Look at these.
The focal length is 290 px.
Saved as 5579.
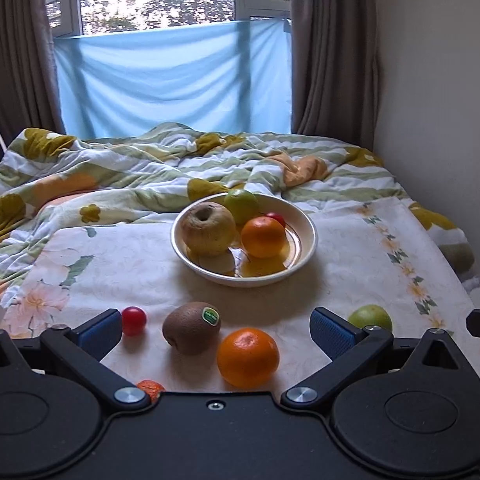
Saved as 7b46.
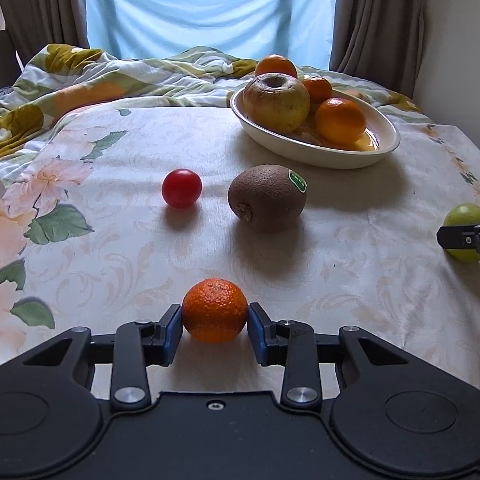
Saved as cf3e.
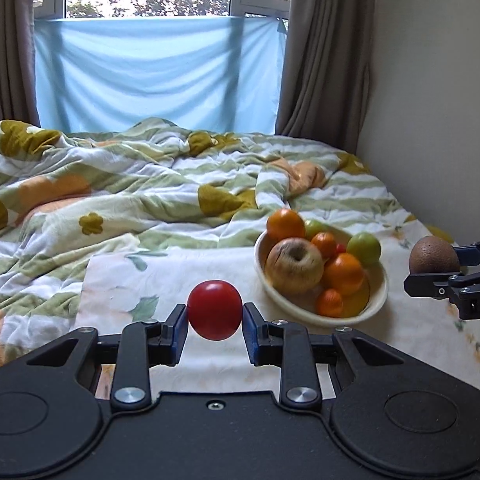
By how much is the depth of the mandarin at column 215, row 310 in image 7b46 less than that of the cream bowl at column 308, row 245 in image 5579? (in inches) 9.4 inches
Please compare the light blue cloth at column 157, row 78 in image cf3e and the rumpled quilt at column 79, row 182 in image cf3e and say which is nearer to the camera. the rumpled quilt
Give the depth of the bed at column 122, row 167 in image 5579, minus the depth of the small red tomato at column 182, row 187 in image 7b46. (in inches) 29.1 inches
